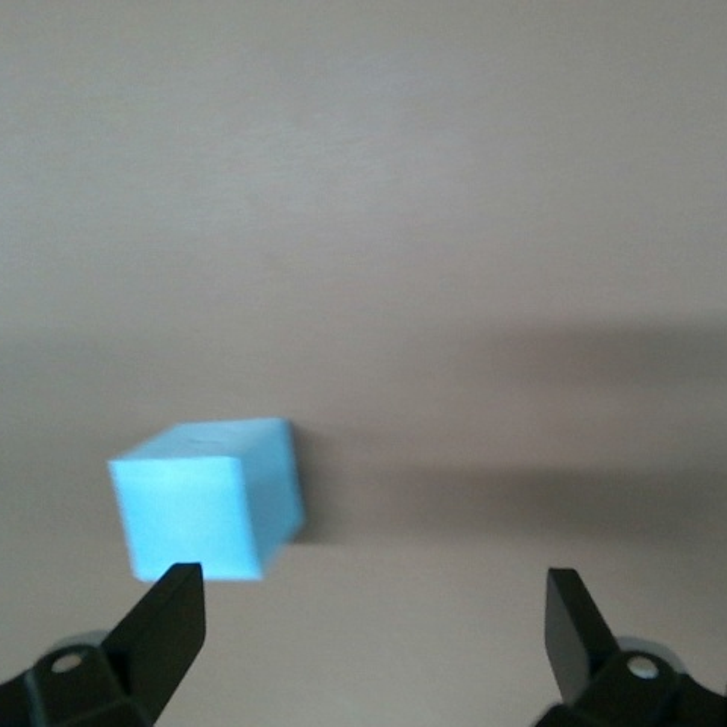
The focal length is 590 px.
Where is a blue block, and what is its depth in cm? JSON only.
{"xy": [208, 492], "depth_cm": 24.4}
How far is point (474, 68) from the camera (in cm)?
26.0
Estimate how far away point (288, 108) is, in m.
0.274
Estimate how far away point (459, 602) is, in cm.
31.6
